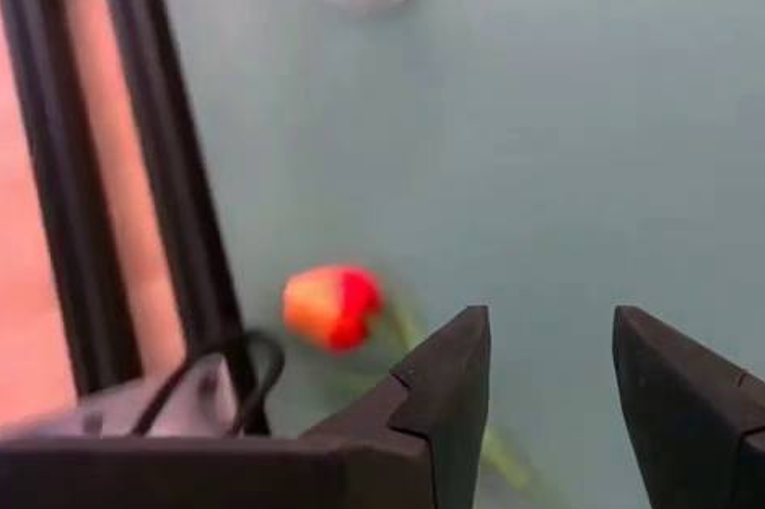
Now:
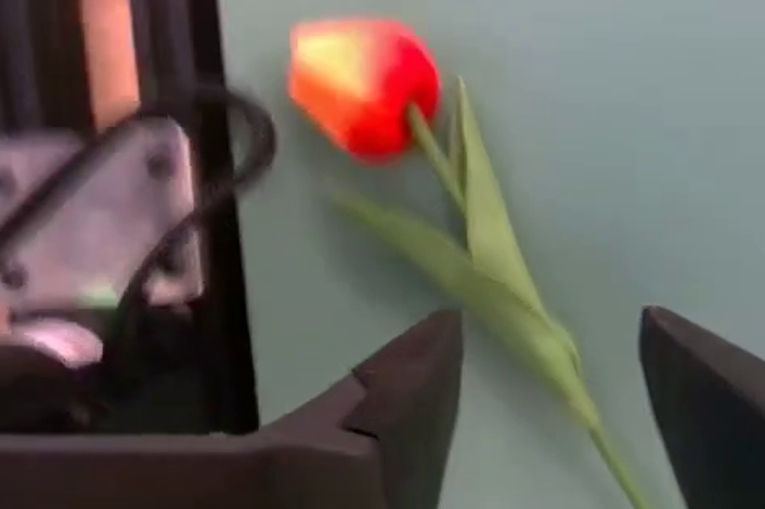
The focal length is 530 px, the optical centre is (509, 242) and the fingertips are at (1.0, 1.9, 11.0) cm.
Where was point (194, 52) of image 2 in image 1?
[219, 310]
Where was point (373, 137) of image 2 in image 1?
[344, 336]
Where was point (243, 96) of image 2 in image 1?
[256, 330]
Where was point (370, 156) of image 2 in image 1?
[343, 348]
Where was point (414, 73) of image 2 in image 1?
[364, 295]
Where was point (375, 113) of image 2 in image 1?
[342, 322]
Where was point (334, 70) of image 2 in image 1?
[313, 302]
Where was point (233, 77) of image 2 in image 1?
[247, 320]
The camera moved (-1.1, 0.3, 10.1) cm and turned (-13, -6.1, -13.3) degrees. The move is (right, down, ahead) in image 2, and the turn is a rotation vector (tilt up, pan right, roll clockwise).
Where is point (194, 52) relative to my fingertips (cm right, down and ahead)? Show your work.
Same point in image 1: (219, 310)
Lens distortion: small
Corrected for the turn = (219, 310) rotated by (13, 6.1, 13.3) degrees = (292, 130)
Parallax in x = 292 - 194 = 98 px
Pixels from centre = 292 - 509 = -217 px
Depth = (focal length * move right - pixels from centre * move ahead) / parallax = (530 * (-1.1) - (-217) * 10.1) / 98 = (-583 - (-2191.7)) / 98 = 1608.7 / 98 = 16.4 cm
Right of the camera ≈ -9.9 cm
Down from the camera ≈ -5.9 cm
From the fingertips = (right, down, depth) - fingertips = (-9.9, -5.9, 16.4) - (1.0, 1.9, 11.0) = (-10.9, -7.8, 5.4) cm
If I closed now, would that point be between the fingertips? no
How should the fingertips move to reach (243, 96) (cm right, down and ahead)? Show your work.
Same point in image 1: (256, 330)
Lens distortion: small
Corrected for the turn = (256, 330) rotated by (13, 6.1, 13.3) degrees = (323, 157)
Parallax in x = 323 - 243 = 80 px
Pixels from centre = 323 - 509 = -186 px
Depth = (focal length * move right - pixels from centre * move ahead) / parallax = (530 * (-1.1) - (-186) * 10.1) / 80 = (-583 - (-1878.6)) / 80 = 1295.6 / 80 = 16.2 cm
Right of the camera = (x - centre x) * depth / focal length = (243 - 509) * 16.2 / 530 = -8.1 cm
Down from the camera = (y - centre y) * depth / focal length = (96 - 242) * 16.2 / 530 = -4.5 cm
From the fingertips = (right, down, depth) - fingertips = (-8.1, -4.5, 16.2) - (1.0, 1.9, 11.0) = (-9.1, -6.4, 5.2) cm
If I closed now, would that point be between the fingertips? no
